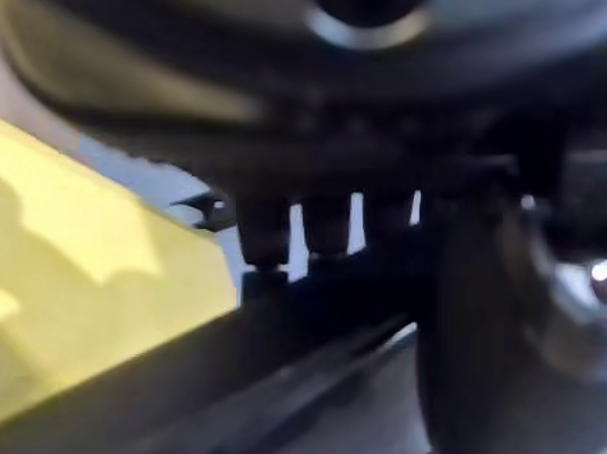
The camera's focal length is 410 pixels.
Operator: Estimate the distance from the camera to pixel <293, 192>.
Robot: 6.9 cm
Operator: What's the straight distance from pixel <157, 18> over to pixel <96, 301>?
Robot: 25.0 cm
Operator: need distance pixel <329, 279> to pixel <238, 124>
Robot: 4.1 cm
